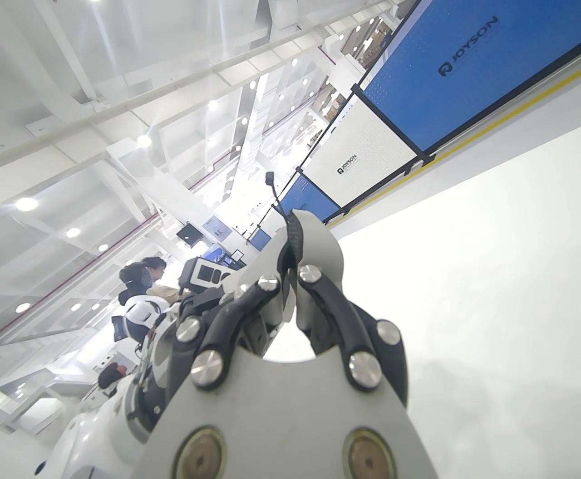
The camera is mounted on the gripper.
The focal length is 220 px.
Input: I'm wondering how far the surface at x=302, y=61 is from the surface at x=80, y=311. Answer in a sentence.
Output: The segment joining the surface at x=80, y=311 and the surface at x=302, y=61 has a length of 12.37 metres.
Input: Give the depth of the surface at x=352, y=364 relative to the camera. Answer in a sentence.
Output: Measured from the camera, the surface at x=352, y=364 is 0.07 metres away.
Input: Distance of the surface at x=352, y=262 from the lens? Tell me briefly.
Output: The depth at the surface at x=352, y=262 is 0.52 metres.
Input: How far away from the viewer does the surface at x=302, y=61 sit? Answer in a sentence.
Output: Looking through the camera, the surface at x=302, y=61 is about 8.26 metres away.
